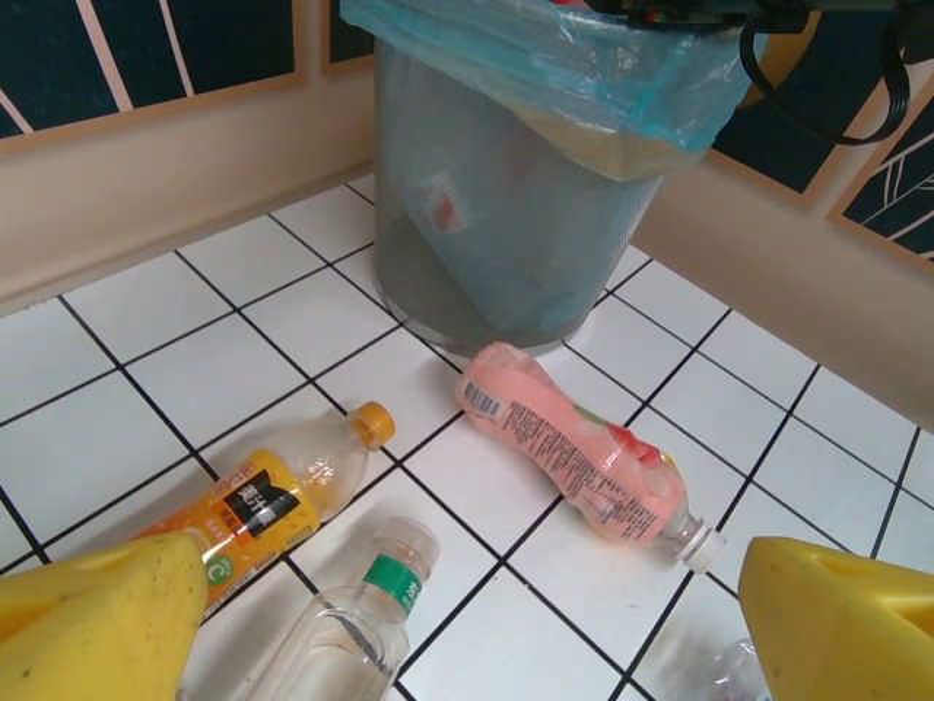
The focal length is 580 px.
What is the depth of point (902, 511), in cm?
46.9
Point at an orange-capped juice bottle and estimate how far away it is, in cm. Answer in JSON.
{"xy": [278, 497], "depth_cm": 32.5}
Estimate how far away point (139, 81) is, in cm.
45.8
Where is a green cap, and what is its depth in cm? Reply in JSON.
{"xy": [393, 580], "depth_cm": 31.7}
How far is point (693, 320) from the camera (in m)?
0.587
